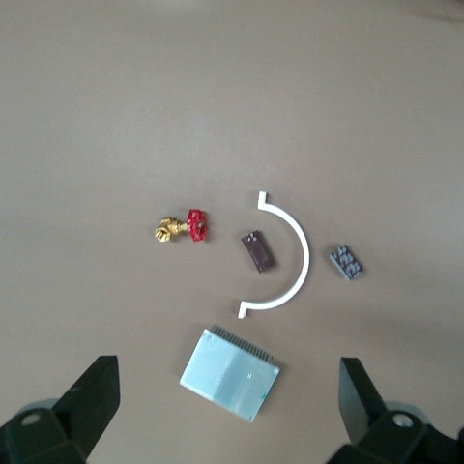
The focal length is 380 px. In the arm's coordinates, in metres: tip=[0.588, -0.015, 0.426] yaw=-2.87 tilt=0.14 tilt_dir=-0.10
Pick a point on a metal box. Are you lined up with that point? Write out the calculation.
Metal box: at (231, 372)
Spot straight below the gripper: (281, 265)
Error right in the picture ~ -0.078 m
Error up in the picture ~ -0.163 m
Picture right, in the arm's axes = (cos(yaw), sin(yaw)) = (cos(-2.87), sin(-2.87)) = (-0.963, -0.268)
Picture up, in the arm's axes = (-sin(yaw), cos(yaw)) = (0.268, -0.963)
Move = error right * picture right + error up * picture up = -0.078 * (-0.963, -0.268) + (-0.163) * (0.268, -0.963) = (0.031, 0.178) m
Goal = tip + move = (0.588, -0.015) + (0.031, 0.178) = (0.619, 0.163) m
Distance to move = sqrt(0.031**2 + 0.178**2) = 0.181 m
Lined up (within 0.02 m)? 0.181 >= 0.02, so no
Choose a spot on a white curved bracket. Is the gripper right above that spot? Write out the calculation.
White curved bracket: at (246, 304)
Spot straight below the gripper: (281, 265)
Error right in the picture ~ -0.055 m
Error up in the picture ~ -0.060 m
Picture right, in the arm's axes = (cos(yaw), sin(yaw)) = (cos(-2.87), sin(-2.87)) = (-0.963, -0.268)
Picture up, in the arm's axes = (-sin(yaw), cos(yaw)) = (0.268, -0.963)
Move = error right * picture right + error up * picture up = -0.055 * (-0.963, -0.268) + (-0.060) * (0.268, -0.963) = (0.037, 0.073) m
Goal = tip + move = (0.588, -0.015) + (0.037, 0.073) = (0.625, 0.058) m
Distance to move = sqrt(0.037**2 + 0.073**2) = 0.082 m
Lined up (within 0.02 m)? 0.082 >= 0.02, so no
